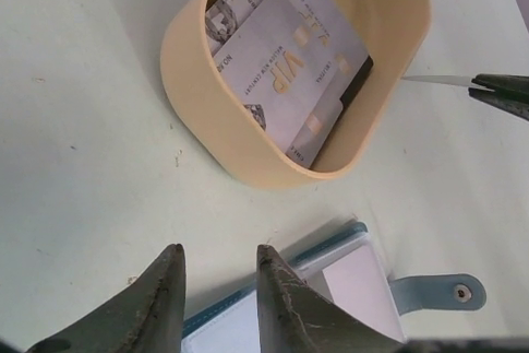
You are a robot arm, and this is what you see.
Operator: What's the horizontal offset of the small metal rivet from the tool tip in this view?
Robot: 13.2 cm right
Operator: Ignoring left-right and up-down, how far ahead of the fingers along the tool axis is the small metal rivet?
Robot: 4.2 cm
